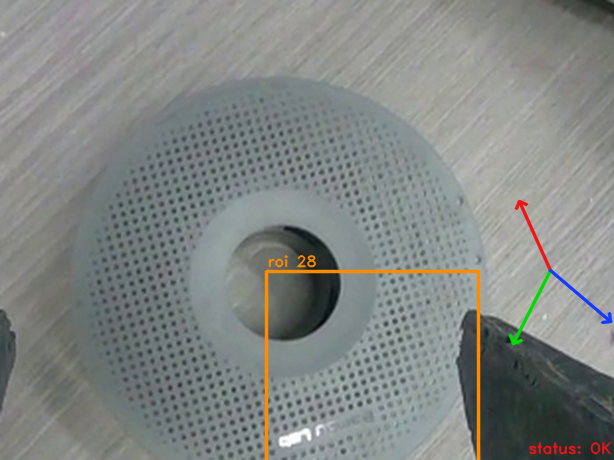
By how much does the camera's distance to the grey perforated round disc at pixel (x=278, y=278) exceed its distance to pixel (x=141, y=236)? 7.5 cm
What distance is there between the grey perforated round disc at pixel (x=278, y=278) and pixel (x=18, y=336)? 14.3 cm
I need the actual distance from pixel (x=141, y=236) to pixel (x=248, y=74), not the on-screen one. 13.5 cm
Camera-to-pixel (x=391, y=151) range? 38.5 cm
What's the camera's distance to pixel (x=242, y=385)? 35.8 cm
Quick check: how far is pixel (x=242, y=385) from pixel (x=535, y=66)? 26.8 cm
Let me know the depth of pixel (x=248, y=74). 44.6 cm
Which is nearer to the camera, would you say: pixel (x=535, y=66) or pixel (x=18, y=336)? pixel (x=18, y=336)
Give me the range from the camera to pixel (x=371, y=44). 46.2 cm
